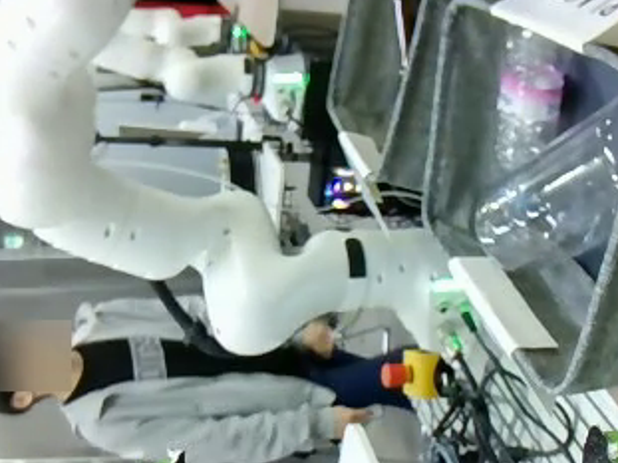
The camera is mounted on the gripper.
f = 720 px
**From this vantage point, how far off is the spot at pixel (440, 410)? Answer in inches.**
about 43.1 in

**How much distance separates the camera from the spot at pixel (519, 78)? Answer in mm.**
about 559 mm

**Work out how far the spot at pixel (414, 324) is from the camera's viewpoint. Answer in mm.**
about 1035 mm

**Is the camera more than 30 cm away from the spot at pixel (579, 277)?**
yep

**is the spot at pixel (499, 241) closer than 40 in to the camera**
yep

